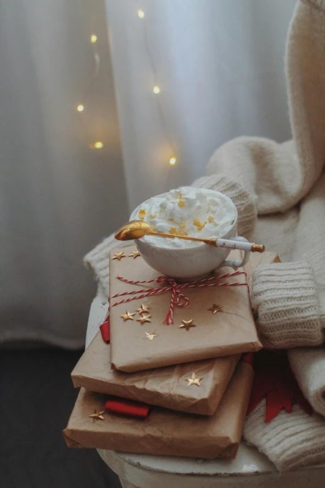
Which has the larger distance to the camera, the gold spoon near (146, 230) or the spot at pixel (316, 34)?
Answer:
It's the spot at pixel (316, 34).
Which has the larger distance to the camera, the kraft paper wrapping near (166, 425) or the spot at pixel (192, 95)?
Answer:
It's the spot at pixel (192, 95).
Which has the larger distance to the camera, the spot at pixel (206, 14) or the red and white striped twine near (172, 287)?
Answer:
It's the spot at pixel (206, 14).
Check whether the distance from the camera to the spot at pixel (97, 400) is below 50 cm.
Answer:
No.
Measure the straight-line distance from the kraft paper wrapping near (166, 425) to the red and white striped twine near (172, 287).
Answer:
Close to 0.154 m.
